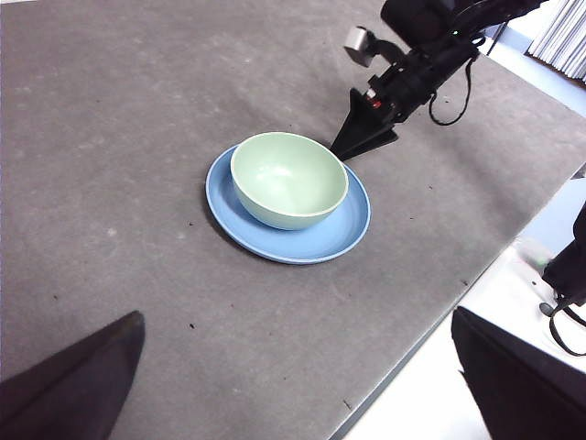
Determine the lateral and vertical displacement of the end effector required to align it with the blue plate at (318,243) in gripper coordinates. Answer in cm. right 2.0 cm, down 12.1 cm
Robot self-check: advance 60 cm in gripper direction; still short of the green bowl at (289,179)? no
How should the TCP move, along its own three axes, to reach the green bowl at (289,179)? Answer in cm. left 1.4 cm, down 6.5 cm, forward 40.9 cm
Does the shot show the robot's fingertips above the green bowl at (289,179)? no
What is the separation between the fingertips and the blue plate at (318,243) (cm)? roughly 35.6 cm
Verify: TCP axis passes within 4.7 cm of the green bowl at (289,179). no
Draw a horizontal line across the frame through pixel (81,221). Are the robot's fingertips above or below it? below
